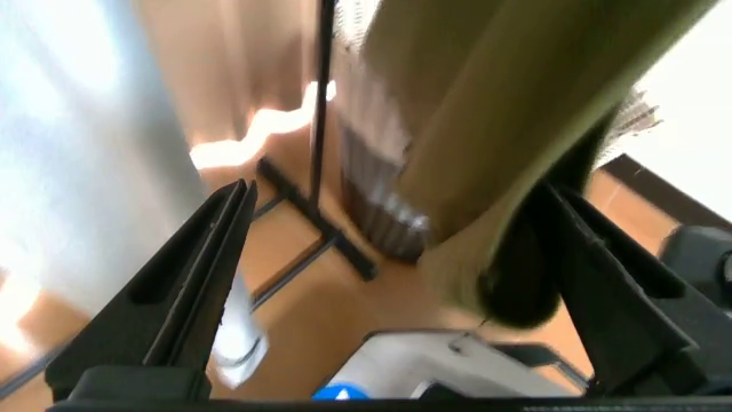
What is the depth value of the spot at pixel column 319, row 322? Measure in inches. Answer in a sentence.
The depth of the spot at pixel column 319, row 322 is 31.6 in.
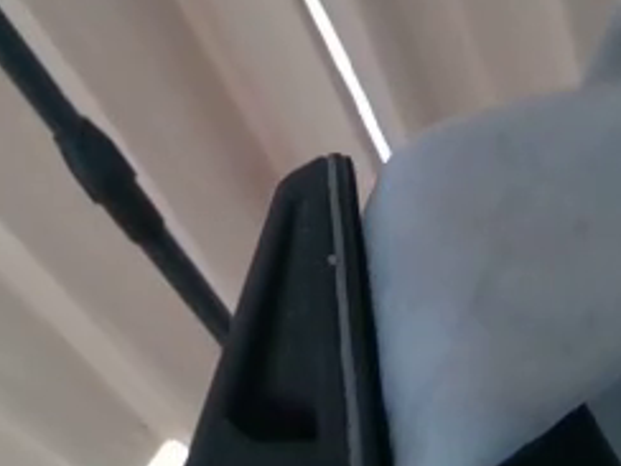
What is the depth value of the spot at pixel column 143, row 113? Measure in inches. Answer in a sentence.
The depth of the spot at pixel column 143, row 113 is 28.7 in.
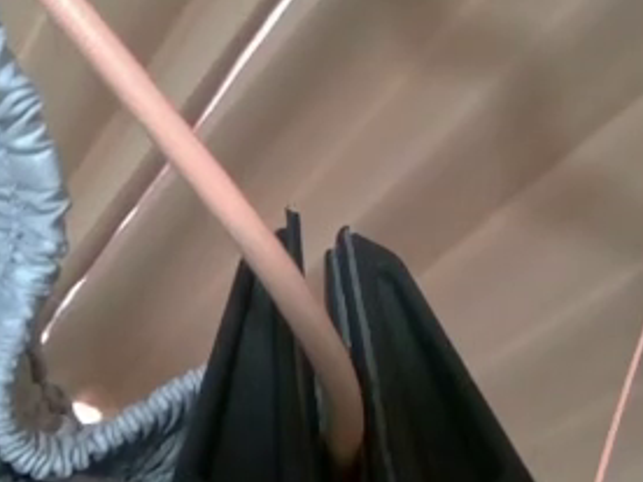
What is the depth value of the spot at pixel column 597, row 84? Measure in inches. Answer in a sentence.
The depth of the spot at pixel column 597, row 84 is 21.4 in.
